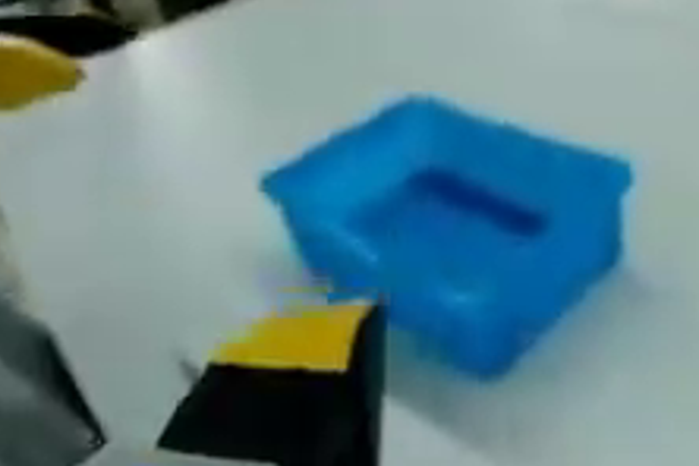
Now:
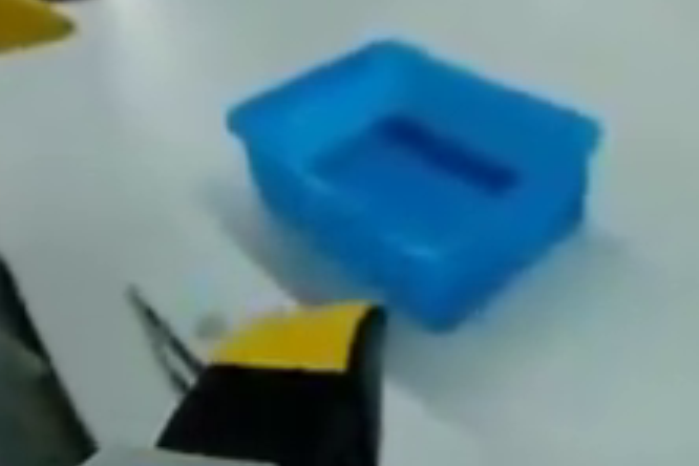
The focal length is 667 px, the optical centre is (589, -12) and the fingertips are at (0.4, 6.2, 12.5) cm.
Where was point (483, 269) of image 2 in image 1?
[523, 313]
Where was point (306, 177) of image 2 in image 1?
[344, 235]
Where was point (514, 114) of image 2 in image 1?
[544, 161]
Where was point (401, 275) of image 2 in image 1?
[445, 325]
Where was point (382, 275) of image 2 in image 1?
[426, 326]
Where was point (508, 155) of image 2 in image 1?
[540, 201]
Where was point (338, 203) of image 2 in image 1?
[377, 258]
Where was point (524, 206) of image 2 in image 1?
[559, 248]
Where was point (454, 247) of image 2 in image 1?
[493, 293]
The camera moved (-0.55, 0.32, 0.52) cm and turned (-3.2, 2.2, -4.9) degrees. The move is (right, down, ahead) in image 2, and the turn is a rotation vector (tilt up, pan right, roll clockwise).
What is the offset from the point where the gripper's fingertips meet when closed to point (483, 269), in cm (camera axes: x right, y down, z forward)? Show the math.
Same point in image 1: (523, 313)
Lens distortion: too large to triangulate
Depth by eye ≈ 26.3 cm
Right of the camera ≈ -4.5 cm
Down from the camera ≈ 11.9 cm
From the fingertips = (right, down, depth) - fingertips = (-4.5, 11.9, 26.3) - (0.4, 6.2, 12.5) = (-4.9, 5.7, 13.8) cm
Between the fingers? no
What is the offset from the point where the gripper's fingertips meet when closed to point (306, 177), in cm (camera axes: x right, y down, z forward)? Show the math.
Same point in image 1: (344, 235)
Lens distortion: too large to triangulate
Depth by eye ≈ 27.9 cm
Right of the camera ≈ -13.0 cm
Down from the camera ≈ 8.7 cm
From the fingertips = (right, down, depth) - fingertips = (-13.0, 8.7, 27.9) - (0.4, 6.2, 12.5) = (-13.4, 2.5, 15.4) cm
Between the fingers? no
